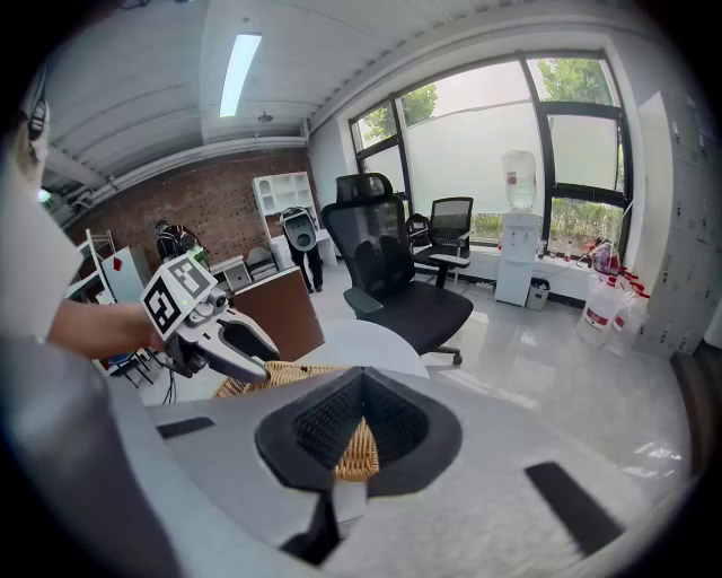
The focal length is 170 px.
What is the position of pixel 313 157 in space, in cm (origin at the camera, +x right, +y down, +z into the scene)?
(-106.5, -259.0, 295.4)

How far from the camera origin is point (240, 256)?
7.982 feet

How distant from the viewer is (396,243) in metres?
1.007

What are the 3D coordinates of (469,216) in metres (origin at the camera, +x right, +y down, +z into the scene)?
(1.051, -0.672, 1.482)

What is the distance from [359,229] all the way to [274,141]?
2995 mm

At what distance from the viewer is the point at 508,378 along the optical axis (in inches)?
31.54

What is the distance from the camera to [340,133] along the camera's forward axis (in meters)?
2.269

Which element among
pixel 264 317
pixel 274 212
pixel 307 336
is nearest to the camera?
pixel 264 317

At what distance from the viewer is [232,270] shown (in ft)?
7.636

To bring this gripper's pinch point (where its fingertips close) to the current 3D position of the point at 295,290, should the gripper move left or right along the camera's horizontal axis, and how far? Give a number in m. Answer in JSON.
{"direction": "left", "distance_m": 0.148}

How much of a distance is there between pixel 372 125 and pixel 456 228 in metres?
2.201

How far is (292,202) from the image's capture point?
2856mm

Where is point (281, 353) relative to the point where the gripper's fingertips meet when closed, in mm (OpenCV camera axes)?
(-195, 119, 265)

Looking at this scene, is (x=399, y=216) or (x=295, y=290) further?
(x=399, y=216)

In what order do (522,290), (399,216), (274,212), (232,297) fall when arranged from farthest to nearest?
(274,212), (522,290), (399,216), (232,297)

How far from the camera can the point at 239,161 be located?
2.226 m

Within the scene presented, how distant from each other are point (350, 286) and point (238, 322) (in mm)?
2200

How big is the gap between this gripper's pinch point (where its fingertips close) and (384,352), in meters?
0.310

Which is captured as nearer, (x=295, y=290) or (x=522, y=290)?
(x=295, y=290)

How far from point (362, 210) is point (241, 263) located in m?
2.378

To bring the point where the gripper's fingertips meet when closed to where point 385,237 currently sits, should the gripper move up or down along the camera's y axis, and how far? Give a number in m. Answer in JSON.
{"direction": "up", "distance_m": 0.322}

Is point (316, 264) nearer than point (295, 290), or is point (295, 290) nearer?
point (295, 290)

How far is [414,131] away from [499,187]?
1.349 metres

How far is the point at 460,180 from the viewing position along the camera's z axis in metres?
1.747

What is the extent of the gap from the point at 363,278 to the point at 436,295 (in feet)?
1.380

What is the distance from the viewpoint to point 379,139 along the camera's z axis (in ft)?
7.283

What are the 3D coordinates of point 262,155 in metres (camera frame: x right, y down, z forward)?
(-1.912, -2.390, 2.440)
